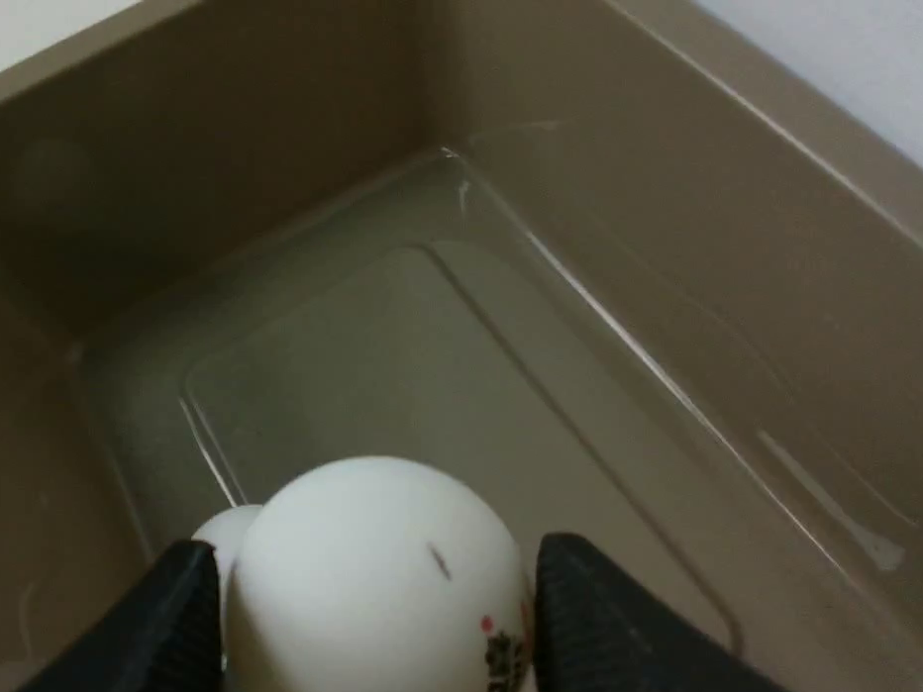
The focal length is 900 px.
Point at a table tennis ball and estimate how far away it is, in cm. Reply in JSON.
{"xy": [380, 610], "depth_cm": 10.4}
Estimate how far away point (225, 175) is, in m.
0.32
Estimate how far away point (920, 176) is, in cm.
18.8
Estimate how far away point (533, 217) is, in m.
0.32
